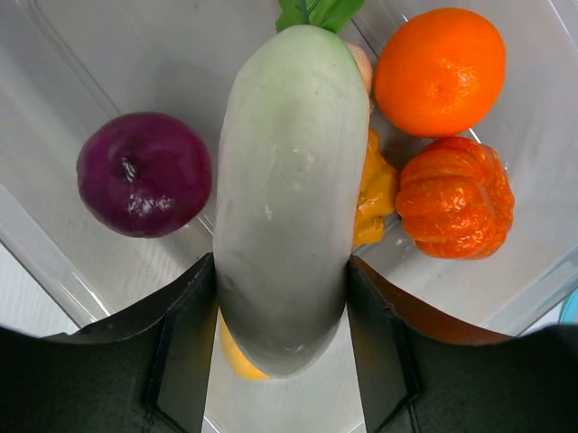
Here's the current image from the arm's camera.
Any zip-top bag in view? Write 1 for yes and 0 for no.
0
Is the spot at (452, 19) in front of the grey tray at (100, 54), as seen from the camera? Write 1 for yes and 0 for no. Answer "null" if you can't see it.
1
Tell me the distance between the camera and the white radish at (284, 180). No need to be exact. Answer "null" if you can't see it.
114 mm
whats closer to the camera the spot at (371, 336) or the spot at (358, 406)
the spot at (371, 336)
